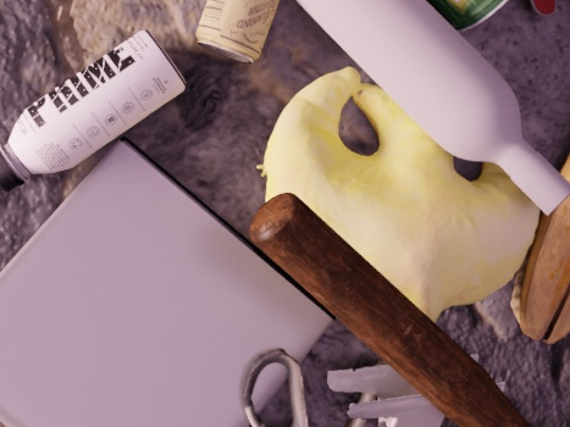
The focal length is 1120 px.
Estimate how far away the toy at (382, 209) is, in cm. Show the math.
Endpoints: (282, 108), (514, 277)
Actual span ≈ 16.5 cm
Span in pixels = √((514 − 282)² + (277 − 108)²) = 287 px
Depth = focal length × actual span ÷ span in pixels = 1120 × 16.5 ÷ 287 = 64.4 cm
